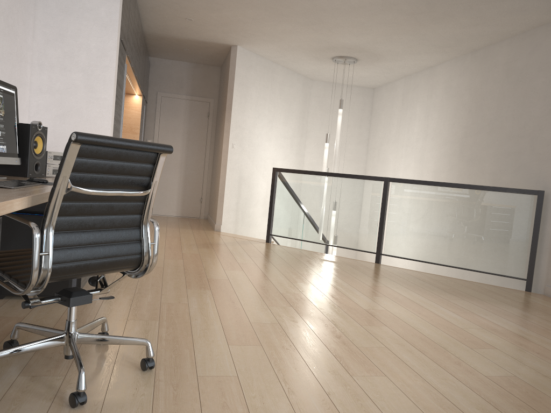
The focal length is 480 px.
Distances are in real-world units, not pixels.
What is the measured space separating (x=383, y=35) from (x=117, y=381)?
5068 millimetres

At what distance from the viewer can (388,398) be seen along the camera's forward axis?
80.9 inches

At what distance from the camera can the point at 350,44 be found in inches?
246

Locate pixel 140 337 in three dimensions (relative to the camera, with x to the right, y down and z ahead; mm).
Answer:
(-703, 684, 2490)

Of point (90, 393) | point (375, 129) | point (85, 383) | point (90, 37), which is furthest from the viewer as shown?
point (375, 129)

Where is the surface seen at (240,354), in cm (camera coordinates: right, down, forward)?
(-18, 74, 239)

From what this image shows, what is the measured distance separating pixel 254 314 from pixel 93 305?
39.5 inches

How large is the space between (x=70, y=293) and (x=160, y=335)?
71 cm

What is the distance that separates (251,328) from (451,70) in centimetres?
518

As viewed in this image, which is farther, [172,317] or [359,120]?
[359,120]

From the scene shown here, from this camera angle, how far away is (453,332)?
122 inches

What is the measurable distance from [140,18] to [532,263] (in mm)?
5282

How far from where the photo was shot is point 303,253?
577 cm

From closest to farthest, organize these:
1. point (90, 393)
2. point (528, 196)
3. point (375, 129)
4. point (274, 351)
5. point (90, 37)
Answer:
point (90, 393) → point (274, 351) → point (90, 37) → point (528, 196) → point (375, 129)

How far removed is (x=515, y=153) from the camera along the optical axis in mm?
5156

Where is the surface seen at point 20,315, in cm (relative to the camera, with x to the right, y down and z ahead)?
(-141, 61, 264)

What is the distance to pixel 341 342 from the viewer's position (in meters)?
2.70

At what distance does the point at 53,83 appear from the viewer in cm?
364

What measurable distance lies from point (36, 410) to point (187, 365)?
2.19 feet

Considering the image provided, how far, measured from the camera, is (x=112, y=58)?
146 inches

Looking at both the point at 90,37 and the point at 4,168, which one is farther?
the point at 90,37

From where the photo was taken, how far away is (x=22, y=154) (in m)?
2.90
